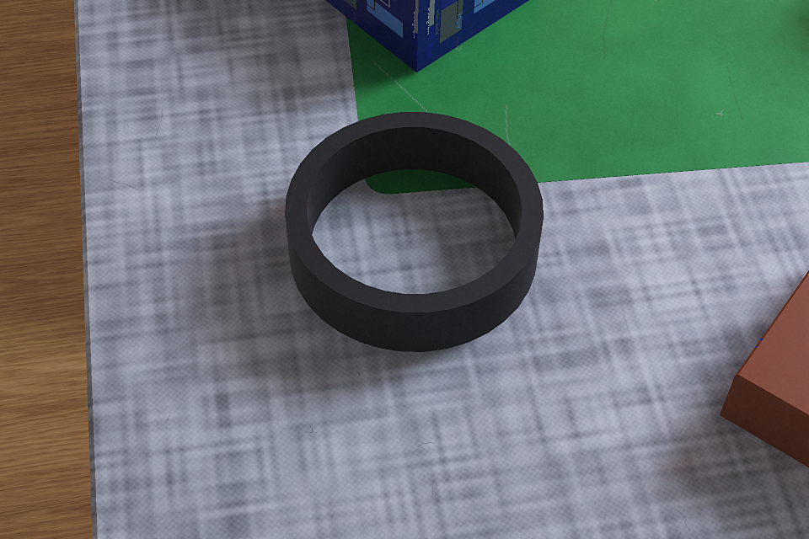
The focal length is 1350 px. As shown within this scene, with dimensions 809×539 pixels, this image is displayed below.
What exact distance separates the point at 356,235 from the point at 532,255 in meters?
0.07

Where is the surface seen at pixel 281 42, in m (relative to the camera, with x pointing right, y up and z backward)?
(-0.051, 0.094, -0.559)

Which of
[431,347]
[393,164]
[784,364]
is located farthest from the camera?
[393,164]

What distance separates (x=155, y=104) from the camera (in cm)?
53.7

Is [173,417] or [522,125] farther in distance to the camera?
[522,125]

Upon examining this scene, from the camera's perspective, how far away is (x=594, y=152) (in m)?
0.52

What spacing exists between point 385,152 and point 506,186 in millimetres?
49

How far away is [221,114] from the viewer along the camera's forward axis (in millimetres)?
534

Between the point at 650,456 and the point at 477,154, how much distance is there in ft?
0.42

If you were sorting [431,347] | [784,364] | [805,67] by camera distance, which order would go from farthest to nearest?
[805,67] > [431,347] > [784,364]

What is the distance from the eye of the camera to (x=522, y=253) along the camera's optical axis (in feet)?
1.52

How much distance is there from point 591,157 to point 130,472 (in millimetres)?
212

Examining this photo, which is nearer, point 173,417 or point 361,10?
point 173,417

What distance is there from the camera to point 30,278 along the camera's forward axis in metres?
1.63

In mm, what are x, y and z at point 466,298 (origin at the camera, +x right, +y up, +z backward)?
(21, -10, -453)

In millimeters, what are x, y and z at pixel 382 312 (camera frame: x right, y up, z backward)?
(-7, -14, -451)

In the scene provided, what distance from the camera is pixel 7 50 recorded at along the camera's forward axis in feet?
6.10

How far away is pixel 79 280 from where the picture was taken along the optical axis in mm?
1627

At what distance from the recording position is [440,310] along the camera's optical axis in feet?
1.48

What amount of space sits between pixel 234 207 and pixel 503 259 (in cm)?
10.9

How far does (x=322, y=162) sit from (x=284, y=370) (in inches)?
3.09

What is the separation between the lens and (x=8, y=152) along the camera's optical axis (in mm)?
1748
